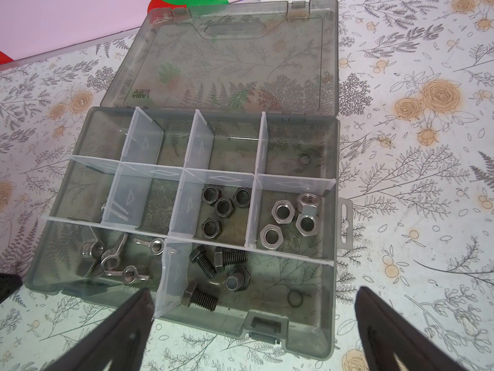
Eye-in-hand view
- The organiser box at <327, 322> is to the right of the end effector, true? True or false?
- true
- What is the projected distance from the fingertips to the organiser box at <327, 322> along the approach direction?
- 1.8 inches
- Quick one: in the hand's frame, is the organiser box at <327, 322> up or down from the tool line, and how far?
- down by 3.4 inches
